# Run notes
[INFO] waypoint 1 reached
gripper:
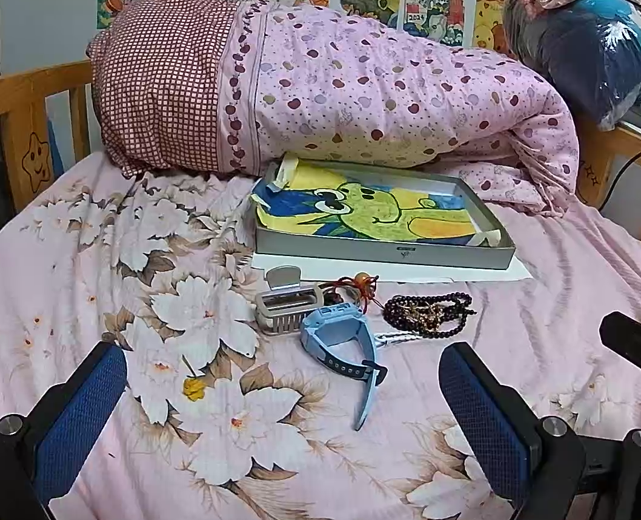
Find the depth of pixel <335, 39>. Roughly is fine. 59 cm
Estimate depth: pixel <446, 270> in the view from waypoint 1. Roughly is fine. 46 cm
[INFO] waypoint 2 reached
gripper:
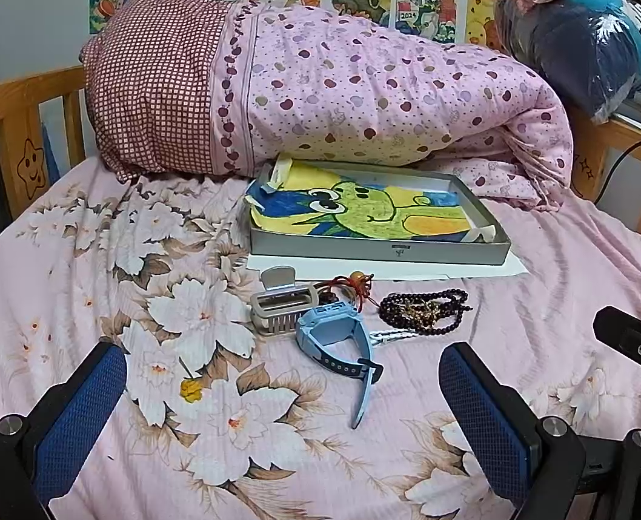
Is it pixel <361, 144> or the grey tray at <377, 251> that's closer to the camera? The grey tray at <377, 251>
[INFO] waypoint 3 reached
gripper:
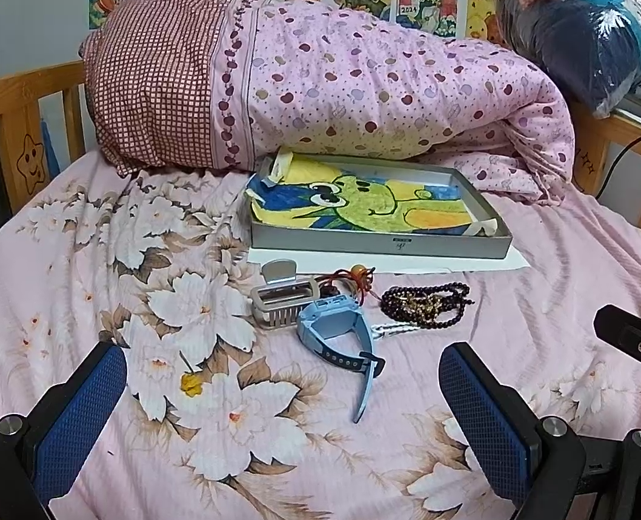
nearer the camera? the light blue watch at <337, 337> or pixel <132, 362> Pixel <132, 362>
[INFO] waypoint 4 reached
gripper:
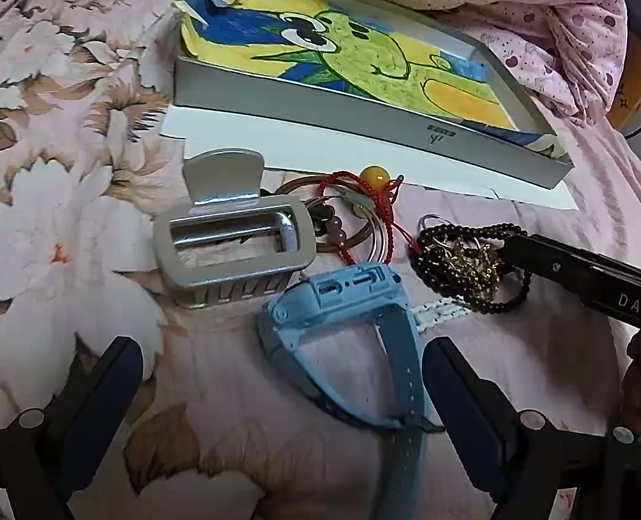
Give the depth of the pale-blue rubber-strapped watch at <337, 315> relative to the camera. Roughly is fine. 13 cm
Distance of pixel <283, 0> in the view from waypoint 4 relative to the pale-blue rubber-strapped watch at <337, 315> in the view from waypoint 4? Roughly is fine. 37 cm
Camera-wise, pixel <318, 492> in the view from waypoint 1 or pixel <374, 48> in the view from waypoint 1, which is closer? Pixel <318, 492> in the view from waypoint 1
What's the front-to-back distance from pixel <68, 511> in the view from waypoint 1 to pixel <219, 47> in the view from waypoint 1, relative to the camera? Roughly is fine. 39 cm
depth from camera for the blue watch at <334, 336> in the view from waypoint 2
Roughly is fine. 33 cm
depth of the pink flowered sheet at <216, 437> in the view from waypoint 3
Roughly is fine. 23 cm
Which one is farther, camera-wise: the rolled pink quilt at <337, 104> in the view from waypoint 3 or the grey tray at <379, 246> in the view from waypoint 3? The rolled pink quilt
